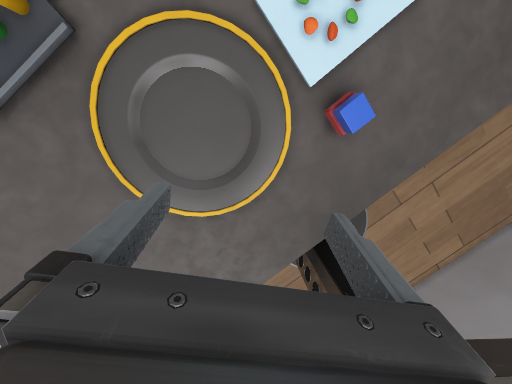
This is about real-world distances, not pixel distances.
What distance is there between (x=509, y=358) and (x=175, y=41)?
724 mm

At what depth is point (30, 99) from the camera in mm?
336

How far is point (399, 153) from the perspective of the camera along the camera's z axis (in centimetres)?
43.0

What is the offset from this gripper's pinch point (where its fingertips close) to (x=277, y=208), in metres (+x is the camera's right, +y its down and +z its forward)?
(0.046, 0.020, 0.287)

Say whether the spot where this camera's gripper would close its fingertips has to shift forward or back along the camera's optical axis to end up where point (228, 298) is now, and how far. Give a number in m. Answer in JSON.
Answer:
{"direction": "back", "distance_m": 0.095}

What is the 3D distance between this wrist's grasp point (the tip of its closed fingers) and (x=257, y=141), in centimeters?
25.0

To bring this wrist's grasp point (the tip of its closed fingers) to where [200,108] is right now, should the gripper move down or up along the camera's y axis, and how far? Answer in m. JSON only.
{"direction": "up", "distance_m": 0.151}

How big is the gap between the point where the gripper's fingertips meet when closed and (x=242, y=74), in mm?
276

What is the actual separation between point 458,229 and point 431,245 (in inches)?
7.89

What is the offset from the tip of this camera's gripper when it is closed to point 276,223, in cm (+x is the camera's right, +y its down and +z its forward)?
(4.5, 5.2, 29.8)

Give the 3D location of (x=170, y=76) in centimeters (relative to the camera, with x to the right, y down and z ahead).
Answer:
(-13.4, -18.1, 34.1)

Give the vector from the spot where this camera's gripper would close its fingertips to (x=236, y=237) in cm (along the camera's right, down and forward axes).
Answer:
(-3.8, 8.1, 29.8)

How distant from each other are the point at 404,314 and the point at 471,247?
209.0 cm

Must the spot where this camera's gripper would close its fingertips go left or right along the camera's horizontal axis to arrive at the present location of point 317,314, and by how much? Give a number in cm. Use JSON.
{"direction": "right", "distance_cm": 1.9}

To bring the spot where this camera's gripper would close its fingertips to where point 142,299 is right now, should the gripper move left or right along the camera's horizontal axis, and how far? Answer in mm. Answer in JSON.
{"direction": "left", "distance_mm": 25}

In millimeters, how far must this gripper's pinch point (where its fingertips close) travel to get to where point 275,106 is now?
264

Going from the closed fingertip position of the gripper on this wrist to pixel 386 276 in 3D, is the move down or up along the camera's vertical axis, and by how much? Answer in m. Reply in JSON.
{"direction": "down", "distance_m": 0.025}

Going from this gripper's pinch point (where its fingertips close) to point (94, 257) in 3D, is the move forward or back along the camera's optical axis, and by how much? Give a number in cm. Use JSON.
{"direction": "back", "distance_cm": 7.7}

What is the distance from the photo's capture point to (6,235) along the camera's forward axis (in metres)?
0.398

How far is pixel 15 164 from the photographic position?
1.189 ft
